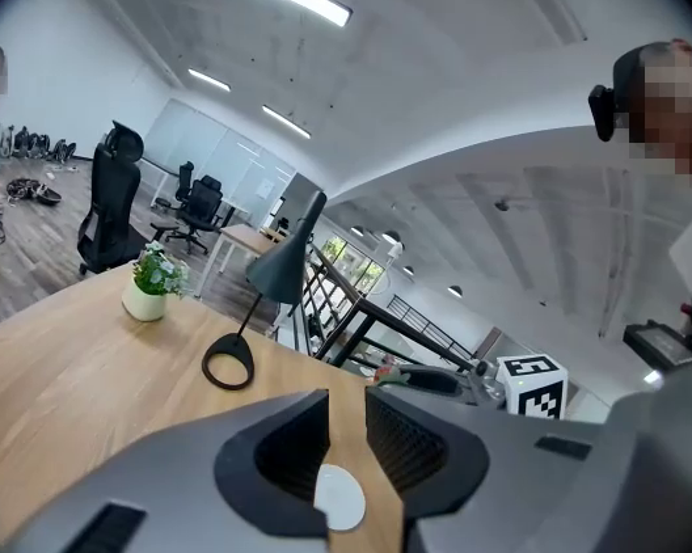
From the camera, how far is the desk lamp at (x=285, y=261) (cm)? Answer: 41.1 centimetres
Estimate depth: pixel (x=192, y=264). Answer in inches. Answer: 87.3 inches
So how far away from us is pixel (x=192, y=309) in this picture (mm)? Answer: 543 millimetres
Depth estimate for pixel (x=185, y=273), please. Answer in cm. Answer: 43.2 centimetres
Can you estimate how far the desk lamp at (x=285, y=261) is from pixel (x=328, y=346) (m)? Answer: 0.984 metres
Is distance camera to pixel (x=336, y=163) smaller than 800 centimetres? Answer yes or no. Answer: yes
